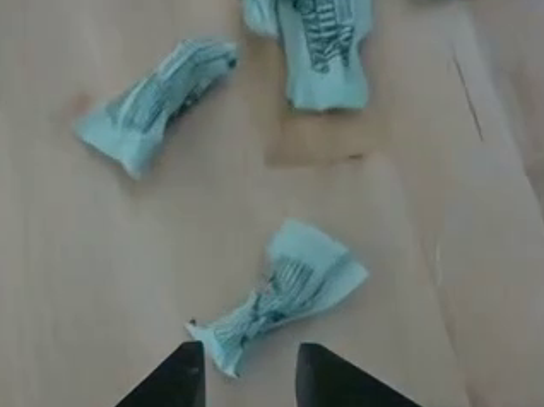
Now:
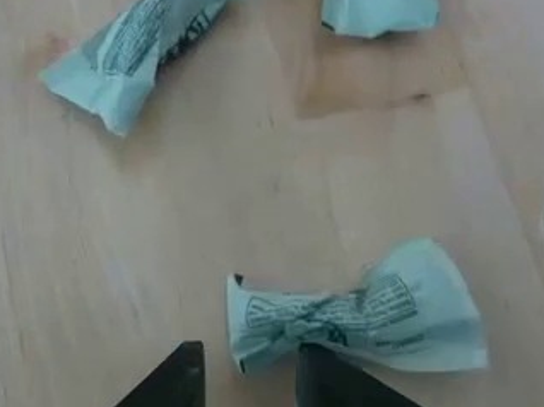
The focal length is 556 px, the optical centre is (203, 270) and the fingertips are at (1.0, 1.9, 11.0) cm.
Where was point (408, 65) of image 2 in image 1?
[345, 134]
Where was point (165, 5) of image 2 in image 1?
[171, 82]
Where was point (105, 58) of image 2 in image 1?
[124, 118]
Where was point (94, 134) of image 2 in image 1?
[115, 176]
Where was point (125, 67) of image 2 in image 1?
[141, 127]
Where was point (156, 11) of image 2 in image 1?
[165, 86]
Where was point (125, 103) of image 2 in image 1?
[141, 154]
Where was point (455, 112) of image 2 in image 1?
[379, 169]
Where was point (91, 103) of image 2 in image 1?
[114, 152]
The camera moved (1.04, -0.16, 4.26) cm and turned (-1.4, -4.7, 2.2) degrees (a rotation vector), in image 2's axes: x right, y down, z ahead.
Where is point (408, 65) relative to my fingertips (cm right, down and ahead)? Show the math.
In image 1: (345, 134)
Lens distortion: small
With the camera's turn undone = (345, 134) rotated by (1.4, 4.7, -2.2) degrees = (390, 110)
Parallax in y = 110 - 65 = 45 px
Pixels from centre = 110 - 270 = -160 px
Depth = (focal length * move down - pixels from centre * move ahead) / parallax = (556 * (-0.16) - (-160) * 4.26) / 45 = (-88.96 - (-681.6)) / 45 = 592.64 / 45 = 13.2 cm
Right of the camera = (x - centre x) * depth / focal length = (408 - 203) * 13.2 / 556 = 4.9 cm
Down from the camera = (y - centre y) * depth / focal length = (65 - 270) * 13.2 / 556 = -4.9 cm
From the fingertips = (right, down, depth) - fingertips = (4.9, -4.9, 13.2) - (1.0, 1.9, 11.0) = (3.9, -6.8, 2.2) cm
Would the fingertips close on that exact spot? no
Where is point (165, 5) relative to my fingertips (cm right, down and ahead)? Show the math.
In image 1: (171, 82)
Lens distortion: small
With the camera's turn undone = (171, 82) rotated by (1.4, 4.7, -2.2) degrees = (209, 68)
Parallax in y = 68 - 5 = 63 px
Pixels from centre = 68 - 270 = -202 px
Depth = (focal length * move down - pixels from centre * move ahead) / parallax = (556 * (-0.16) - (-202) * 4.26) / 63 = (-88.96 - (-860.52)) / 63 = 771.56 / 63 = 12.2 cm
Right of the camera = (x - centre x) * depth / focal length = (165 - 203) * 12.2 / 556 = -0.8 cm
Down from the camera = (y - centre y) * depth / focal length = (5 - 270) * 12.2 / 556 = -5.8 cm
From the fingertips = (right, down, depth) - fingertips = (-0.8, -5.8, 12.2) - (1.0, 1.9, 11.0) = (-1.8, -7.7, 1.2) cm
Would the fingertips close on that exact spot? no
